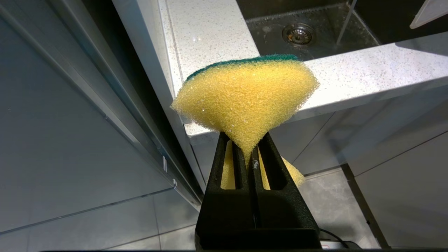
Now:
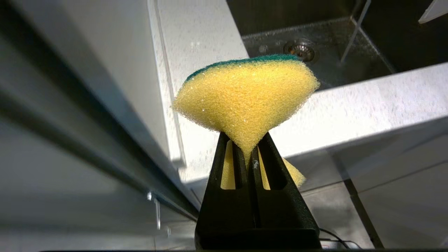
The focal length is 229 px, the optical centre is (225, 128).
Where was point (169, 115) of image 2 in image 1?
[177, 74]
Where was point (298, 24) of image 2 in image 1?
[295, 9]
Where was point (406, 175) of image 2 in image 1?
[400, 154]
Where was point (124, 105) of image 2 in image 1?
[144, 34]
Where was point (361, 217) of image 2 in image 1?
[358, 200]
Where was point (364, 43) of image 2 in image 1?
[357, 25]
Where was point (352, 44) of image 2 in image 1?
[346, 27]
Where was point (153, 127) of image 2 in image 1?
[164, 71]
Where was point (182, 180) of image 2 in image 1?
[188, 134]
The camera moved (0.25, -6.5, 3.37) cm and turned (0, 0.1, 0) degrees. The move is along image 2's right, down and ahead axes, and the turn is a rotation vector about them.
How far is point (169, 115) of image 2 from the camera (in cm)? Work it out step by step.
Same point in image 1: (177, 74)
Lens distortion: small
Without the rotation = (177, 74) rotated by (0, -0.1, 0) degrees = (177, 74)
Shift in y = 74 - 115 = -41 px
Pixels from centre = 74 - 128 = -54 px
Depth = (focal length * move down - pixels from centre * move ahead) / shift = (229 * (-6.5) - (-54) * 3.37) / (-41) = (-1488.5 - (-181.98)) / (-41) = -1306.52 / (-41) = 31.9 cm
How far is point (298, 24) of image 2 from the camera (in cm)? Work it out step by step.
Same point in image 1: (295, 9)
Lens distortion: small
Without the rotation = (295, 9) rotated by (0, -0.1, 0) degrees = (295, 9)
Shift in y = 9 - 24 = -15 px
Pixels from centre = 9 - 128 = -119 px
Depth = (focal length * move down - pixels from centre * move ahead) / shift = (229 * (-6.5) - (-119) * 3.37) / (-15) = (-1488.5 - (-401.03)) / (-15) = -1087.47 / (-15) = 72.5 cm
